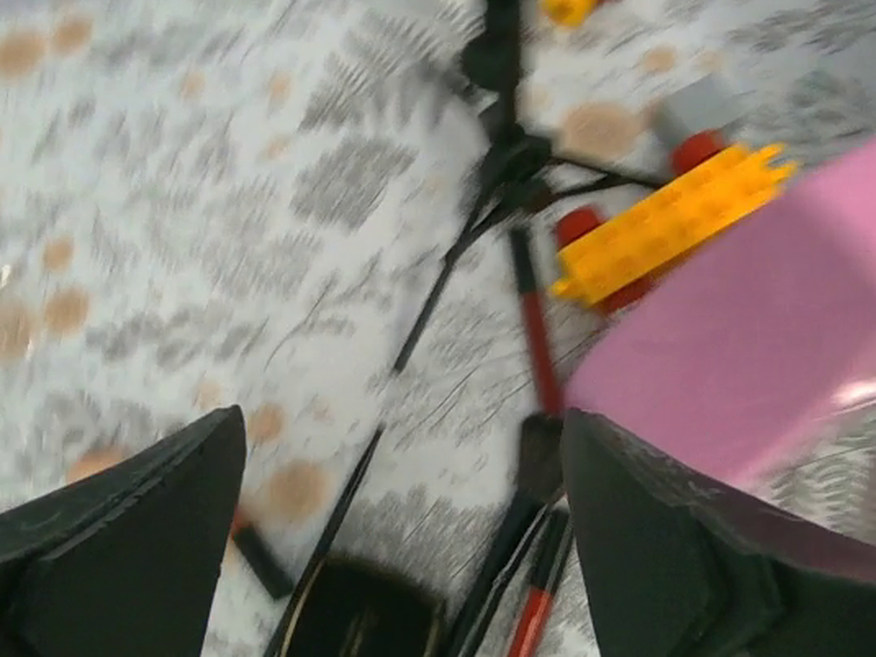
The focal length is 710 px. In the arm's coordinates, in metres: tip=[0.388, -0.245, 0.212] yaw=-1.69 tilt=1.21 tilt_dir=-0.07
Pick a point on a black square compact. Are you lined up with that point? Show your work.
Black square compact: at (362, 618)
Spot straight below the gripper: (450, 515)
Gap right in the image: about -0.039 m
Gap up in the image: about -0.046 m
Image right, in the arm's axes = (cos(yaw), sin(yaw)) = (cos(-1.69), sin(-1.69)) = (-0.119, -0.993)
Image up, in the arm's axes = (-sin(yaw), cos(yaw)) = (0.993, -0.119)
Move = gap right * image right + gap up * image up = -0.039 * (-0.119, -0.993) + (-0.046) * (0.993, -0.119) = (-0.041, 0.044) m
Target = tip + move = (0.388, -0.245) + (-0.041, 0.044) = (0.347, -0.201) m
Distance to move = sqrt((-0.041)^2 + 0.044^2) = 0.060 m
Lined up (within 0.02 m)? 0.060 >= 0.02, so no
